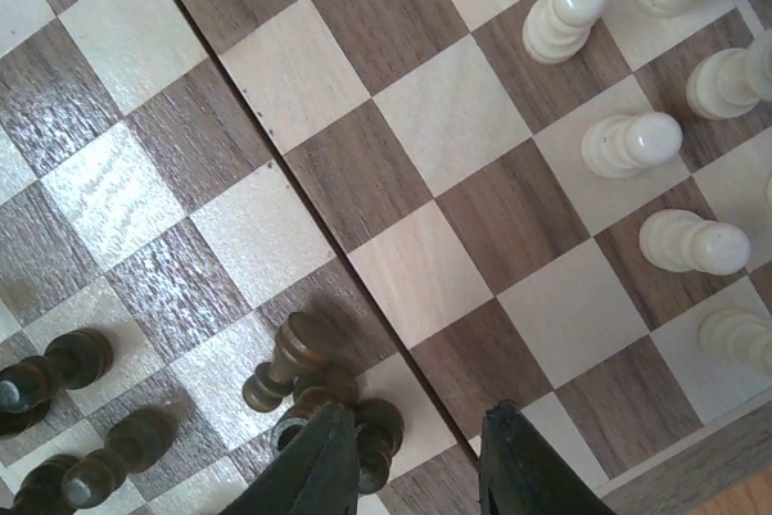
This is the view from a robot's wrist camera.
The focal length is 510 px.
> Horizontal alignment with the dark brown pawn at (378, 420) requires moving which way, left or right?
Left
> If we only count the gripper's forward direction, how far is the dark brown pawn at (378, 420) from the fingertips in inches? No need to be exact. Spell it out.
One inch
